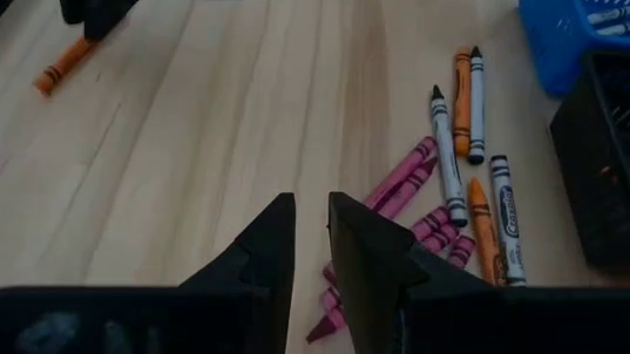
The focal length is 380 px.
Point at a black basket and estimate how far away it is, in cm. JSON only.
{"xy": [603, 127], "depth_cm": 17.3}
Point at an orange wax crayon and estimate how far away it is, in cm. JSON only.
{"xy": [462, 60], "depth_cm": 25.0}
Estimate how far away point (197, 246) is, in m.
0.19
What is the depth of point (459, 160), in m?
0.22
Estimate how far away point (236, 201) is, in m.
0.20
